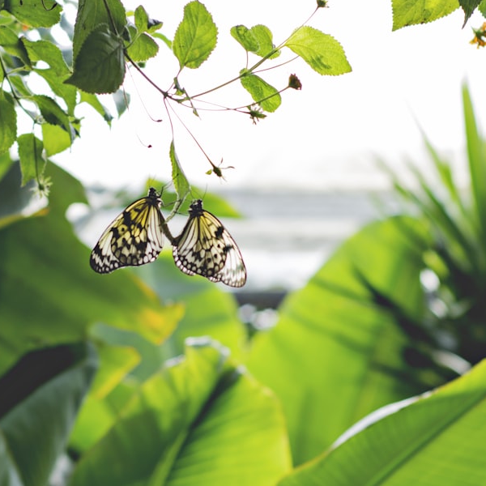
width of the broad green leaf at x=347, y=337 = 0.7ft.
the broad green leaf at x=347, y=337 observed depth = 4.4ft.
